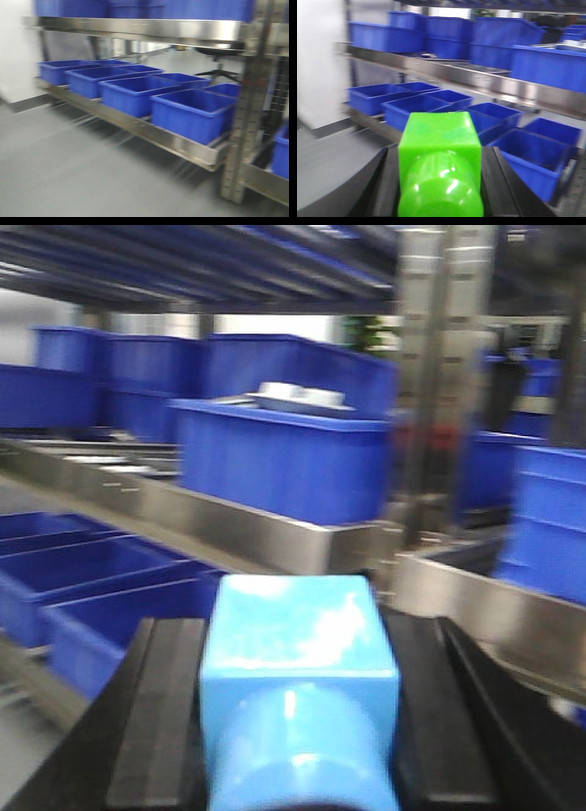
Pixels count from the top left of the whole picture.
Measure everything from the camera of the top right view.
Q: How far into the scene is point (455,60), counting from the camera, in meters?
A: ~1.694 meters
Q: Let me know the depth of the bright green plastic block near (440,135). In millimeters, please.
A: ~96 millimeters
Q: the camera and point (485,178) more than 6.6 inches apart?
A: no
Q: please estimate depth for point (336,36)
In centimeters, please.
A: ~198.2 centimeters
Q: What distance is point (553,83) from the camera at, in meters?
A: ~0.952 meters
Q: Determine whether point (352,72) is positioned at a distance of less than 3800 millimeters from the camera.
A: yes
